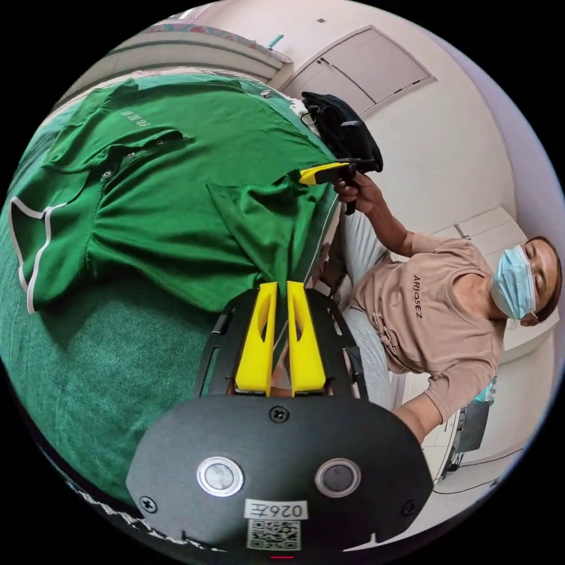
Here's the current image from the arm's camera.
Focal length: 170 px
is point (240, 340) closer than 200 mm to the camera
yes
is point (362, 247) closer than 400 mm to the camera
no
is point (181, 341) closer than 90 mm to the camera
no
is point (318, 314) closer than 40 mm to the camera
no
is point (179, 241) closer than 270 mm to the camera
yes
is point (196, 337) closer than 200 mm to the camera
yes
